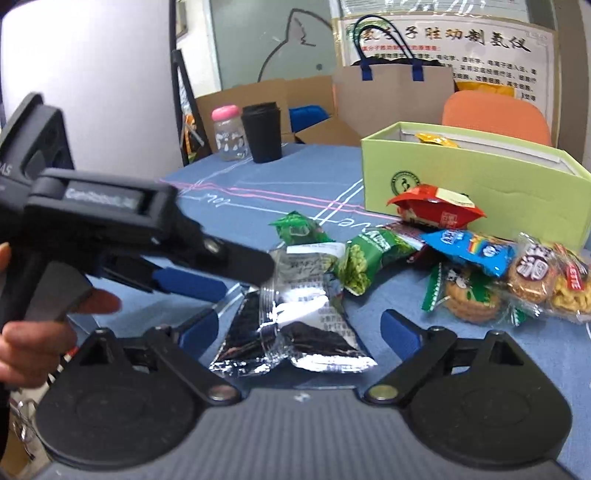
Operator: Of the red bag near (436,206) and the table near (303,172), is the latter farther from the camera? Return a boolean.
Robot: True
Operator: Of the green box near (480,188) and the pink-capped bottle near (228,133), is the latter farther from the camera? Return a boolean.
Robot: True
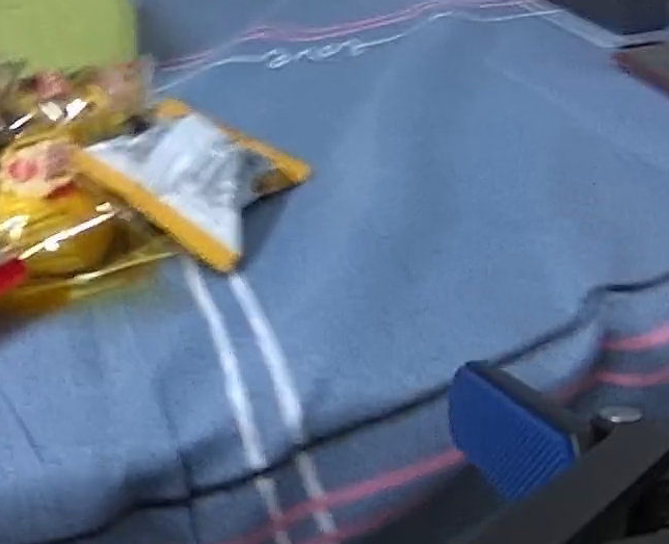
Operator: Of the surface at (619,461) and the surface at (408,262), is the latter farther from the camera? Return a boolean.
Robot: True
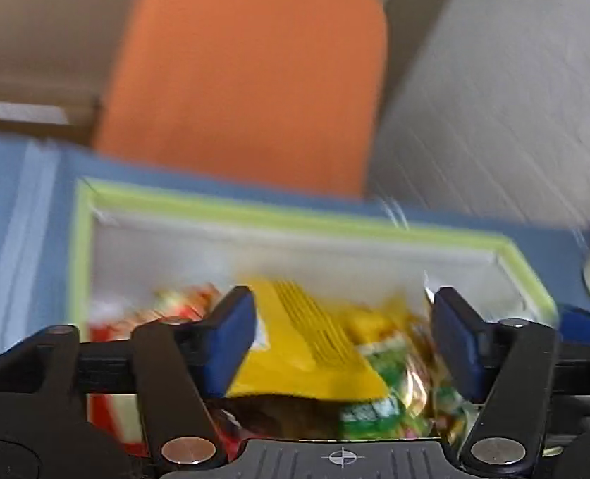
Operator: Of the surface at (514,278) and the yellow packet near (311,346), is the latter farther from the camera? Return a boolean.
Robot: False
